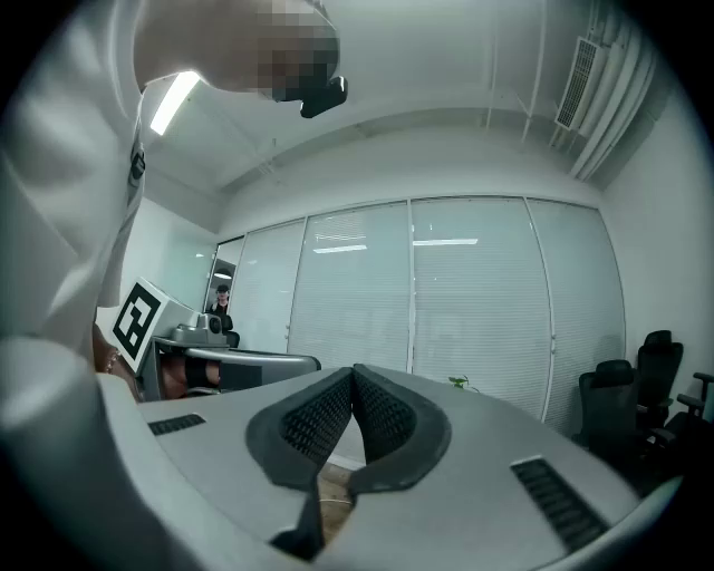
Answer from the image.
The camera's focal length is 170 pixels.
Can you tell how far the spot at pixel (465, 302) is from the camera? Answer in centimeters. The spot at pixel (465, 302) sits about 111.5 cm away.
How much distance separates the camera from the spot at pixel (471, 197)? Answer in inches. The depth is 50.3 in.
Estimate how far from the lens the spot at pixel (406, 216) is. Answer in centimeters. Looks like 143.8 cm.
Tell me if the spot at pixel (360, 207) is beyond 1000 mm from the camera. Yes
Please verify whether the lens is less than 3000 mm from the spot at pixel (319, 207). Yes
